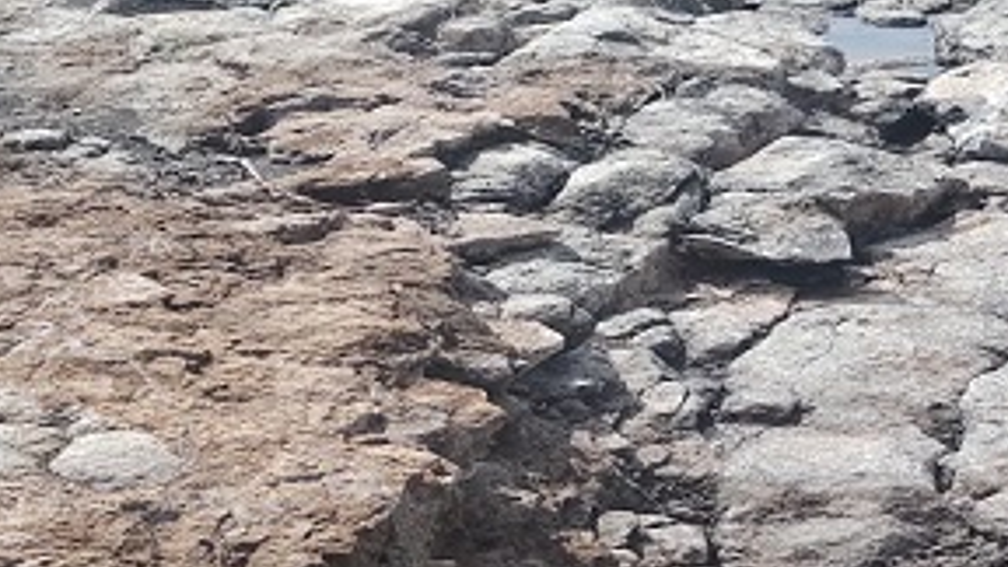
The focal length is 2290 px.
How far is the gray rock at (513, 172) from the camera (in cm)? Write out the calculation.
Opposite edges: (456, 171), (564, 184)
Actual size ≈ 27.8 cm
Size in pixels = √((564 - 456)² + (184 - 171)²) = 109 px
Distance = focal length × actual size / size in pixels = 2290 × 27.8 / 109 = 584.1 cm
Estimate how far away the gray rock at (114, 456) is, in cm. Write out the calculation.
Opposite edges: (49, 460), (182, 460)
Actual size ≈ 21.3 cm
Size in pixels = 182 - 49 = 133 px
Distance = focal length × actual size / size in pixels = 2290 × 21.3 / 133 = 366.7 cm
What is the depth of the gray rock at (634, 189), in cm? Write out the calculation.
Opposite edges: (562, 217), (681, 157)
Actual size ≈ 34.1 cm
Size in pixels = √((681 - 562)² + (217 - 157)²) = 133 px
Distance = focal length × actual size / size in pixels = 2290 × 34.1 / 133 = 587.1 cm
